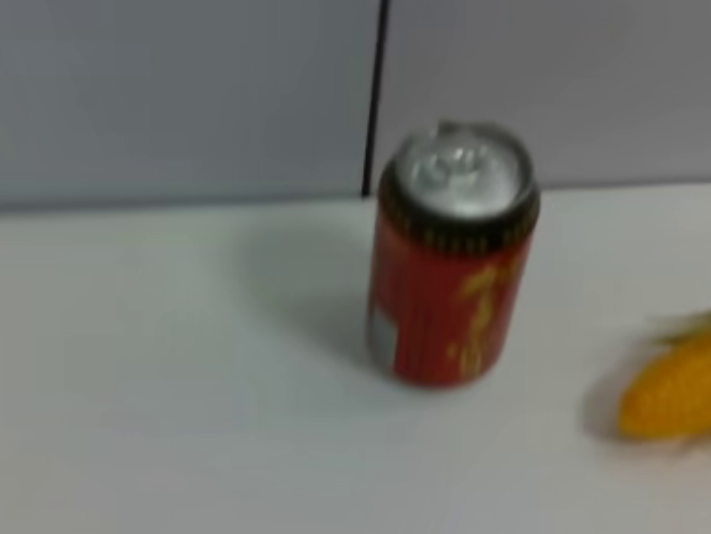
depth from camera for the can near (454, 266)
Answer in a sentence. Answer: From the viewpoint of this photo, the can near (454, 266) is 40.5 cm away.
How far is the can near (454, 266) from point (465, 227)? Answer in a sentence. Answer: The distance of the can near (454, 266) from point (465, 227) is about 1.6 cm.
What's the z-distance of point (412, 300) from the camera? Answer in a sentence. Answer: In this image, the depth of point (412, 300) is roughly 42.2 cm.
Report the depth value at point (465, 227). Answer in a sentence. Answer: From the viewpoint of this photo, point (465, 227) is 39.8 cm away.
